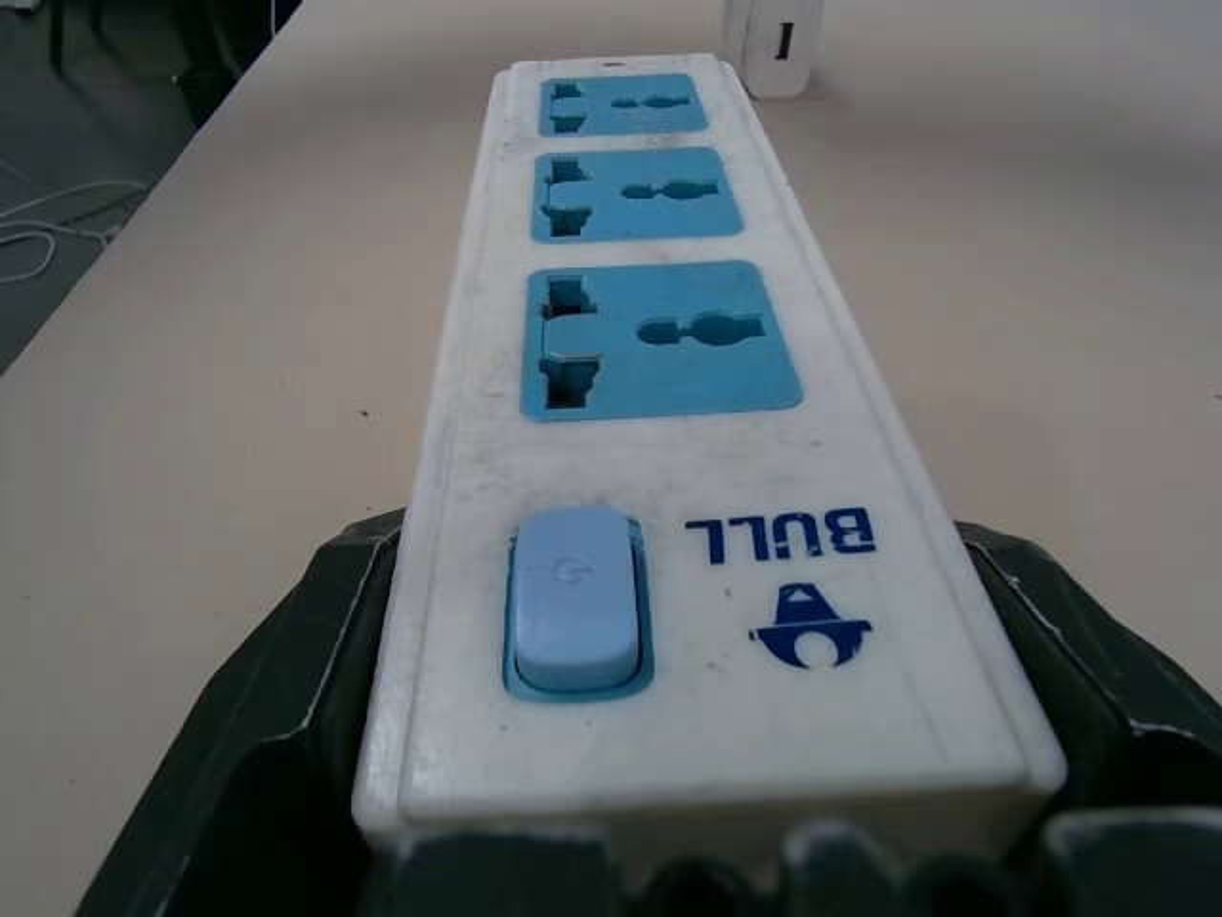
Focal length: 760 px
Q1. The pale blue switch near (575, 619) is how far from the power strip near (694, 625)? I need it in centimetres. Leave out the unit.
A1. 1.1

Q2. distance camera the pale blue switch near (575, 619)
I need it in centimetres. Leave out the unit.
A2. 6.2

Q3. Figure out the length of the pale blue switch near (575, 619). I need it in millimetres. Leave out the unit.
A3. 16

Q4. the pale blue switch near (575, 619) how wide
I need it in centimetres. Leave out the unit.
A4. 1.0

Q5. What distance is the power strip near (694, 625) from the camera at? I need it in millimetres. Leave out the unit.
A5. 65

